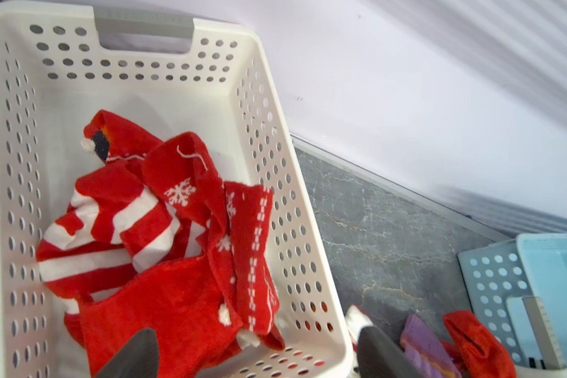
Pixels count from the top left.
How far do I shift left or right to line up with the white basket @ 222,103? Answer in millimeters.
35mm left, roughly.
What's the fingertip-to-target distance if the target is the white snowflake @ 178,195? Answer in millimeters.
It measures 127mm.
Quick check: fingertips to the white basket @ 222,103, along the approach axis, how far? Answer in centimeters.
About 27.2cm, forward only.
